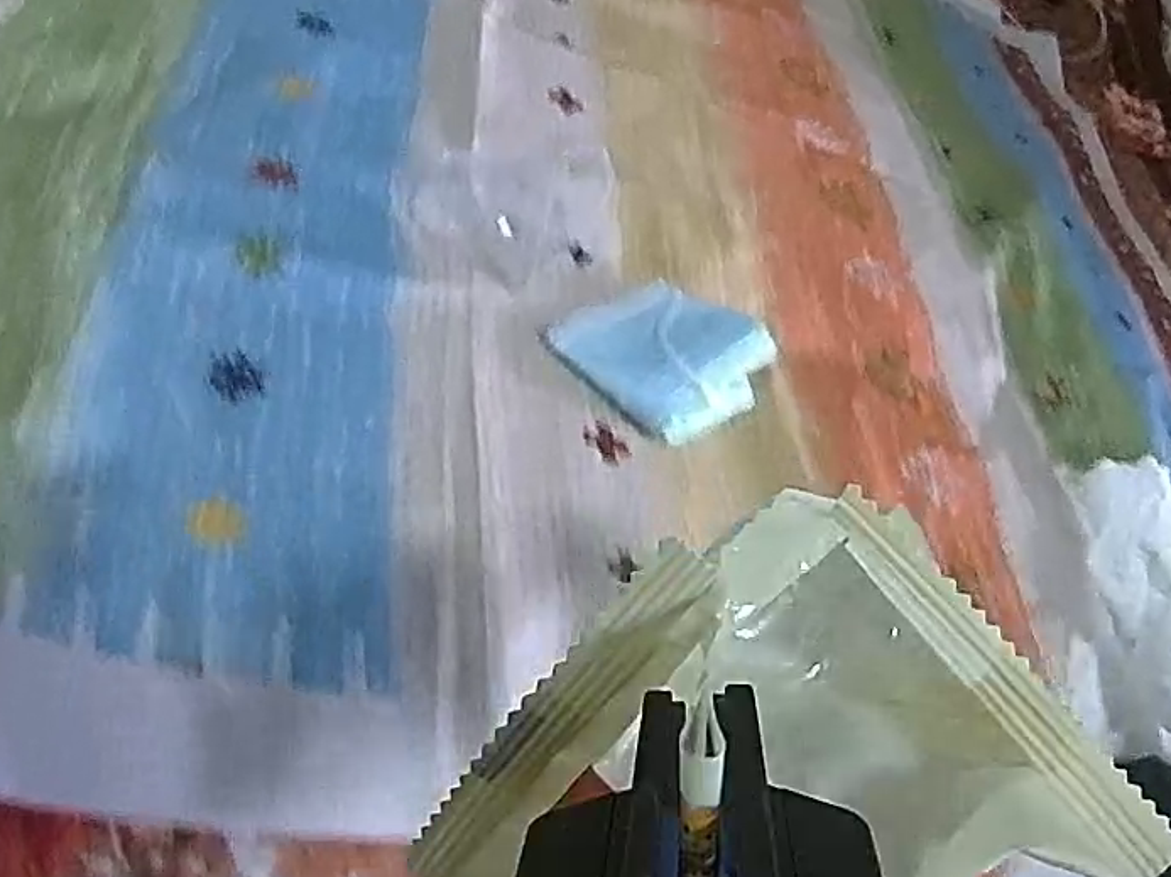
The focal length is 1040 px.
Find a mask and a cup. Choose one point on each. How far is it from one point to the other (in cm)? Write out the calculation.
Mask: at (663, 365), depth ≈ 42.4 cm
Cup: at (494, 213), depth ≈ 45.4 cm
Offset across the image ≈ 10.7 cm
Depth offset = 45.4 - 42.4 = 3.0 cm
Total distance = √(offset across the image² + depth offset²) = √(10.7² + 3.0²) = 11.1 cm
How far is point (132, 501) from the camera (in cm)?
29.0
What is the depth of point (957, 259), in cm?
66.4
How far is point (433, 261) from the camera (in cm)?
41.5
